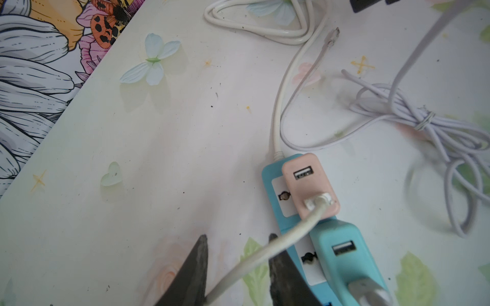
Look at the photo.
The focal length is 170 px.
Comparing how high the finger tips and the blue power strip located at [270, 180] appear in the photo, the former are lower.
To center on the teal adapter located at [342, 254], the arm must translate right.
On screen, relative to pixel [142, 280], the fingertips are higher.
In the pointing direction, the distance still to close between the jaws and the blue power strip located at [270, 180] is 0.07 metres.
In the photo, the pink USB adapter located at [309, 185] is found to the right of the gripper.
